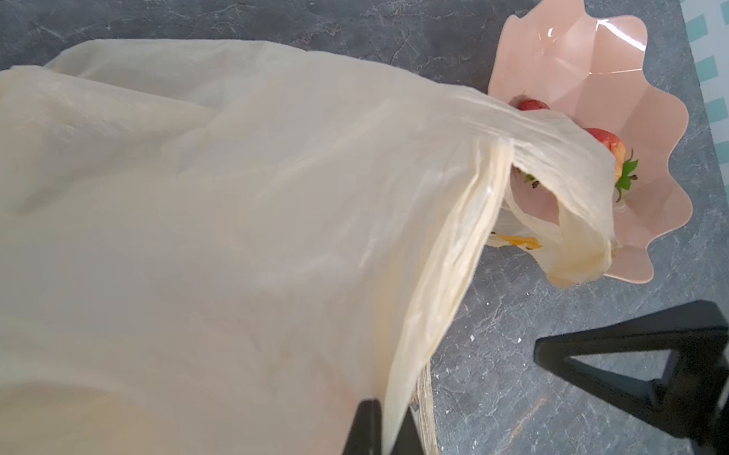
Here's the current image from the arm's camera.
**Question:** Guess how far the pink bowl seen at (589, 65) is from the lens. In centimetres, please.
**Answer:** The camera is 37.3cm from the pink bowl seen at (589, 65).

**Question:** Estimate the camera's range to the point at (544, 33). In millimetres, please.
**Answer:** It's 335mm away.

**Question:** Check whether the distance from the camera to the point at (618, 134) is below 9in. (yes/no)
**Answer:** no

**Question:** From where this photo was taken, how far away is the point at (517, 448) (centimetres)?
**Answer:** It's about 32.8cm away.

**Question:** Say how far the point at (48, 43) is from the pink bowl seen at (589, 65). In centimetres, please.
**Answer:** Around 45.6cm, point to point.

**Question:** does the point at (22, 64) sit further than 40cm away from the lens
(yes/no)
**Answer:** no

